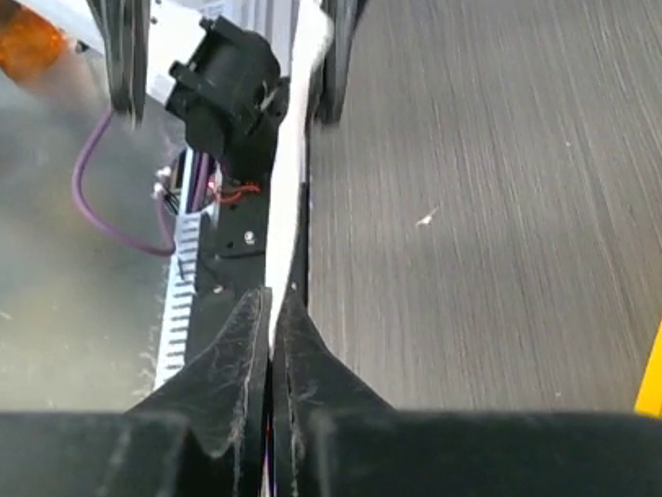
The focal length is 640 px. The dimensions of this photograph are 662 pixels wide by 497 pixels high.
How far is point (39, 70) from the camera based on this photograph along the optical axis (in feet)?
2.56

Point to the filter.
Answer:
(297, 152)

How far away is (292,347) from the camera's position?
10.7 cm

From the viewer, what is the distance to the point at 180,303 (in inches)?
21.60

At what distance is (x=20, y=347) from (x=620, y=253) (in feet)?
1.68

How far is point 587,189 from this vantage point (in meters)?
0.49

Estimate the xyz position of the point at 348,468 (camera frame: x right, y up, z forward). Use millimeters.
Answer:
(1, -11, 34)

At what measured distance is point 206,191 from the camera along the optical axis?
0.61m

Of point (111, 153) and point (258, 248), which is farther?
point (111, 153)

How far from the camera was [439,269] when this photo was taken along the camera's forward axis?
0.50 m

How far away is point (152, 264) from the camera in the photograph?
22.75 inches

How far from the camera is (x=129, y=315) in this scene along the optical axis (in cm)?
55.9

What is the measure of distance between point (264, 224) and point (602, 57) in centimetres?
31.7

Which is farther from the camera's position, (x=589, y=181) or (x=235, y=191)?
(x=235, y=191)

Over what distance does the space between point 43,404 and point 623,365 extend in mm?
456

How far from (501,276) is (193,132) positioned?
26.2 cm

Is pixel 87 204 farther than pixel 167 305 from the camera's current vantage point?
Yes

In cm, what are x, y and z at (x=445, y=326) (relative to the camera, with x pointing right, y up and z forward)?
(8.3, -5.7, 47.4)
